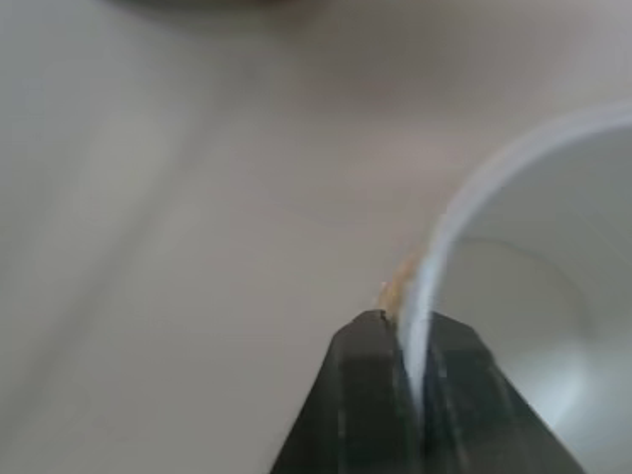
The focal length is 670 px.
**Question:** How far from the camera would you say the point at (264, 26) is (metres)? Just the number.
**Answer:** 0.165

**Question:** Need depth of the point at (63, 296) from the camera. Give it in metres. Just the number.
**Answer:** 0.159

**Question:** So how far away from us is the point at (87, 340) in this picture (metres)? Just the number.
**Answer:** 0.159

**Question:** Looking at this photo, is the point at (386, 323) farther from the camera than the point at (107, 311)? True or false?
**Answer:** false

